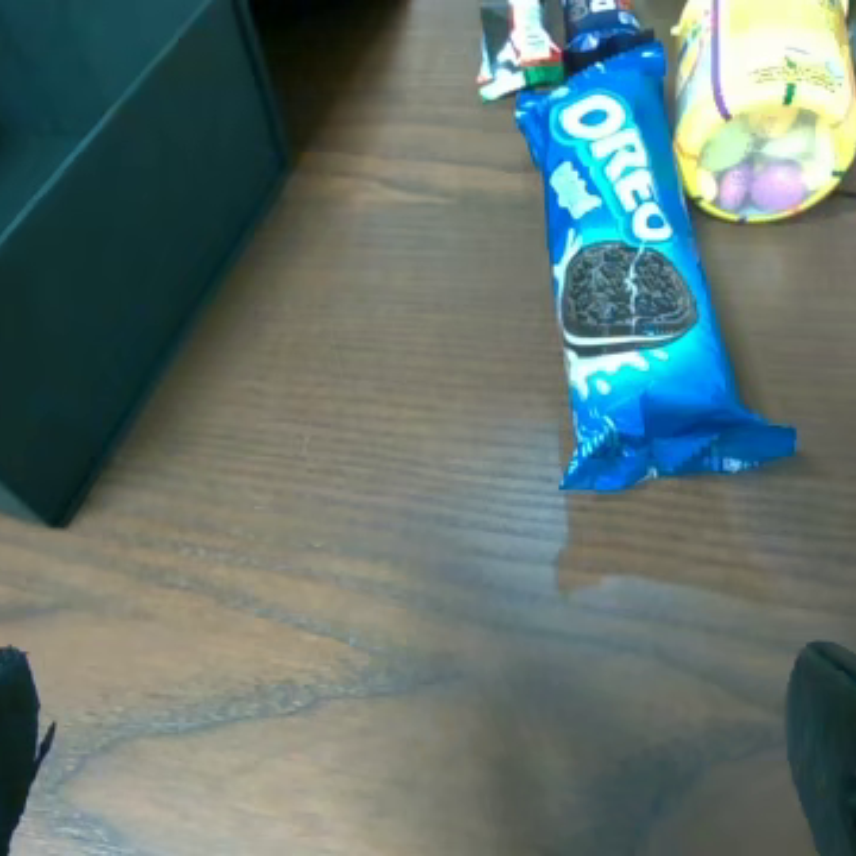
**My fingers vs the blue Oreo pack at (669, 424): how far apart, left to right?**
My estimate is 2.7 inches to the right.

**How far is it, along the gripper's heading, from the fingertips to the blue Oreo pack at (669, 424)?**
It's 4.2 inches.

